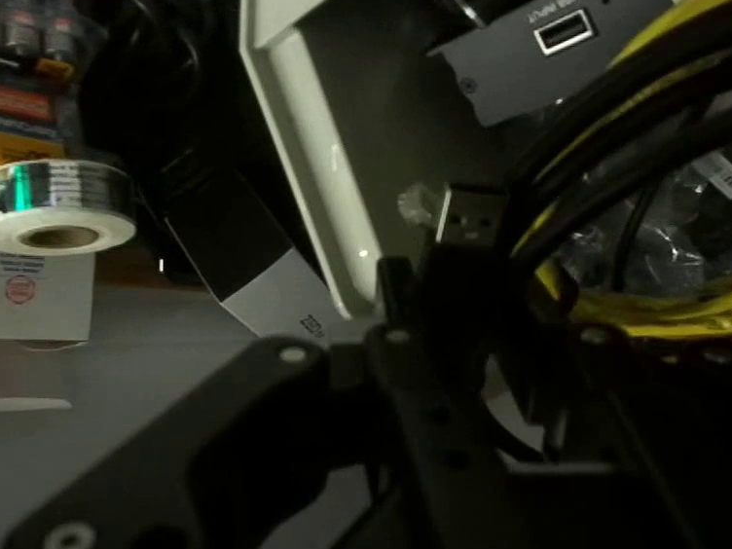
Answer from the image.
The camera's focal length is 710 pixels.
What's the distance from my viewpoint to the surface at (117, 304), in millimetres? Approximately 433 millimetres.
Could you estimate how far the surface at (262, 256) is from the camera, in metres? Approximately 0.393 metres.
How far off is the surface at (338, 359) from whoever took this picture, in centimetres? Approximately 12.7 centimetres.
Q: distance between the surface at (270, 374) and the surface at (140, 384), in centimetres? Approximately 35.1 centimetres.
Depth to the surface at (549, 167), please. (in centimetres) Approximately 15.3 centimetres.
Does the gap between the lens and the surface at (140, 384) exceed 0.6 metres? No.
